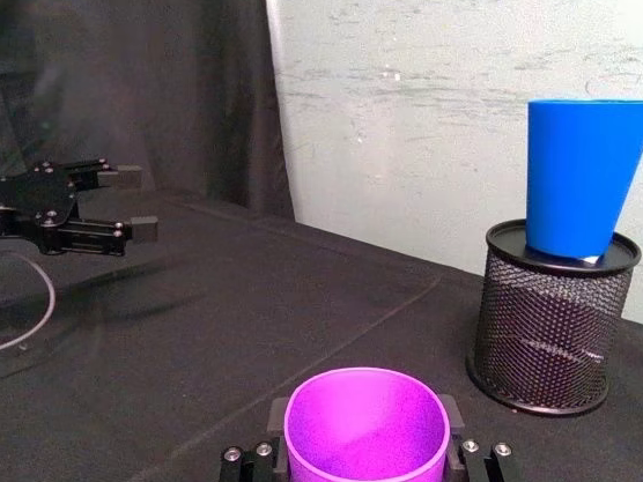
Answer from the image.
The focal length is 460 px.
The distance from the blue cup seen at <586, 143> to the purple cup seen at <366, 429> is 17.5 centimeters.
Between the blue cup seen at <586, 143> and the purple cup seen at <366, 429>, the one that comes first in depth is the purple cup.
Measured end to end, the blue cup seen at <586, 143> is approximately 8.4 centimeters.
